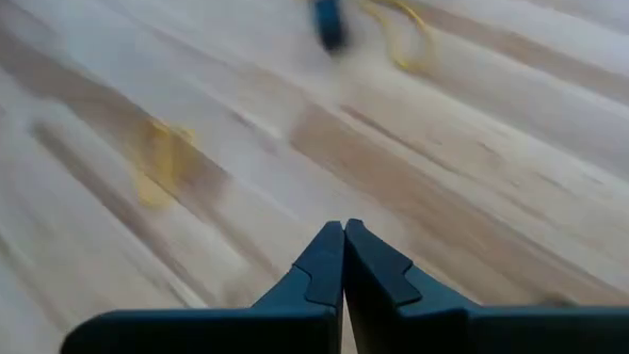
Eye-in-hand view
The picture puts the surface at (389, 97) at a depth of 25 centimetres.
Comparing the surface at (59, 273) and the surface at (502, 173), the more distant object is the surface at (59, 273).
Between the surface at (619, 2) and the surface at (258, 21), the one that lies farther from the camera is the surface at (258, 21).
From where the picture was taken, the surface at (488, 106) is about 23 centimetres away.
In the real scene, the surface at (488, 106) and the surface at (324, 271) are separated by 21 centimetres, point to point.
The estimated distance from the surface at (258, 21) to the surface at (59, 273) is 28 centimetres.
